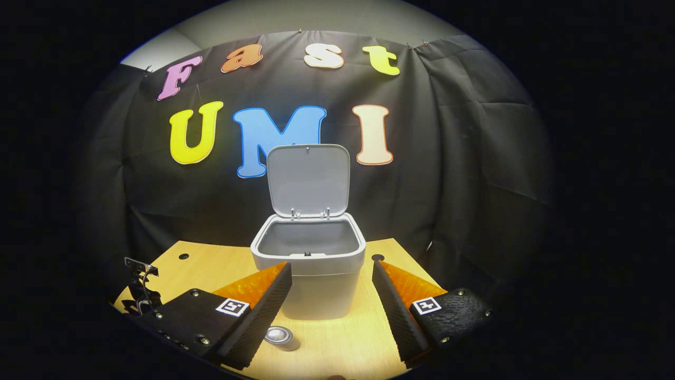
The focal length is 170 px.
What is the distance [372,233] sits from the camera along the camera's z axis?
810 mm

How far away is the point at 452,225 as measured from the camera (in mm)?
722

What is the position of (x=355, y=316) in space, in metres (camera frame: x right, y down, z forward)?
(0.052, 0.386, 0.352)

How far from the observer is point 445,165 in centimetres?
73.7

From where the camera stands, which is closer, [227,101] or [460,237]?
[227,101]

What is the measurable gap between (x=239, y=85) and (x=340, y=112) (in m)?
0.470

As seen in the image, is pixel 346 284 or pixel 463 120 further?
pixel 463 120

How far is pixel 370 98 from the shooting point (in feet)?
2.135

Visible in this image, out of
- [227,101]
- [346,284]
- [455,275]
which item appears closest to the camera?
[346,284]

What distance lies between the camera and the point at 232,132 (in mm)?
534

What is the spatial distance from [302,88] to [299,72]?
0.341 ft

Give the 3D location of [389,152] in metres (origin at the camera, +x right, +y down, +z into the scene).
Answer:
(0.244, -0.219, 0.732)

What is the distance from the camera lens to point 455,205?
70.7cm

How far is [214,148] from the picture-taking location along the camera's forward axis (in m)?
0.519

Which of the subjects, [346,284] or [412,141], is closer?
[346,284]

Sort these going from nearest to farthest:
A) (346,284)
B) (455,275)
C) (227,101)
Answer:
(346,284)
(227,101)
(455,275)

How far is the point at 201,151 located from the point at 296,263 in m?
0.626

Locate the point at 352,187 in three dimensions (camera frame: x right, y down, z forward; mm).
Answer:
(67, -33, 726)

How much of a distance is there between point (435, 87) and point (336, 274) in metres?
1.124

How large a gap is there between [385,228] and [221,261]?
779mm

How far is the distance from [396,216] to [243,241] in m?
0.743

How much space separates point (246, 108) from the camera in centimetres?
52.5

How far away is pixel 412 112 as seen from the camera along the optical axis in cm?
71.3
